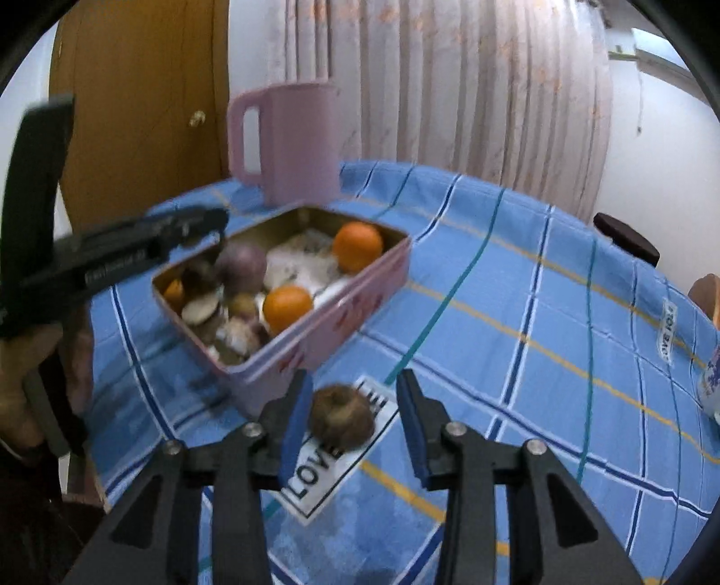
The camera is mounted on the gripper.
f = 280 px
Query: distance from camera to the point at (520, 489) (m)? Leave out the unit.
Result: 0.056
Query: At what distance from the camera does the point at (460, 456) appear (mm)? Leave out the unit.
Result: 65
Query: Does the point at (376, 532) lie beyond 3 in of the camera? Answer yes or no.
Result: Yes
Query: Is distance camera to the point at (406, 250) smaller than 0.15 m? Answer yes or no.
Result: No
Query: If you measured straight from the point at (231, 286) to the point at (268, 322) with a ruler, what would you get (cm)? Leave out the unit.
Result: 6.0
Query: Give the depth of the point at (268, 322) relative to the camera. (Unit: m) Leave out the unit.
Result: 0.194
